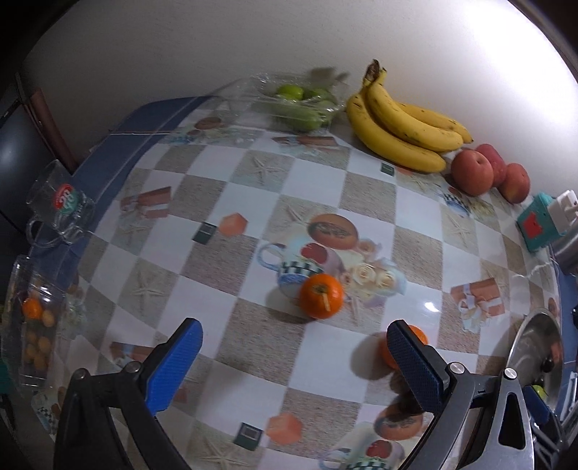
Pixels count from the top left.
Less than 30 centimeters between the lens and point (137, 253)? Yes.
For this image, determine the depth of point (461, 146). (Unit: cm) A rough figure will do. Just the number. 23
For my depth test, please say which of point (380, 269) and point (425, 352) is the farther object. point (380, 269)
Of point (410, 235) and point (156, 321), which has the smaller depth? point (156, 321)
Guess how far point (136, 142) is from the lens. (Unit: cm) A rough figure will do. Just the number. 31
